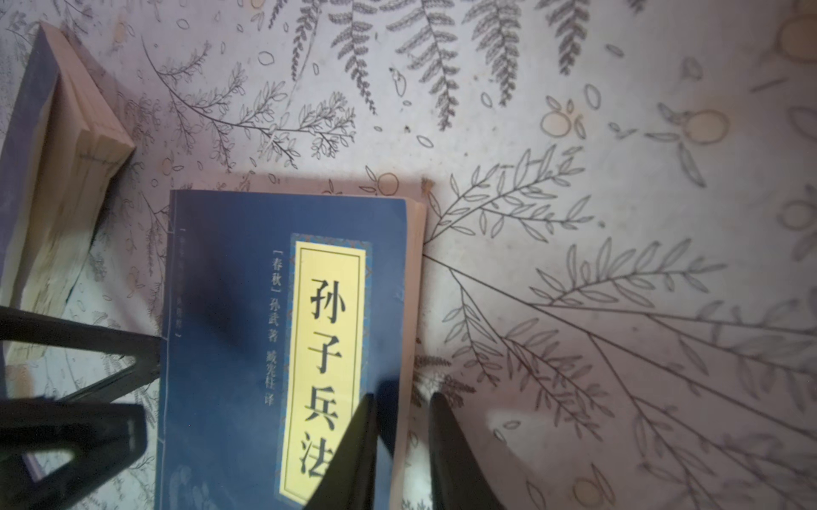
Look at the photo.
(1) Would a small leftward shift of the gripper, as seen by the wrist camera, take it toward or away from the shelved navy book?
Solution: toward
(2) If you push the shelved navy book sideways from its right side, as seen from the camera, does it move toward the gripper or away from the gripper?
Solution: away from the gripper
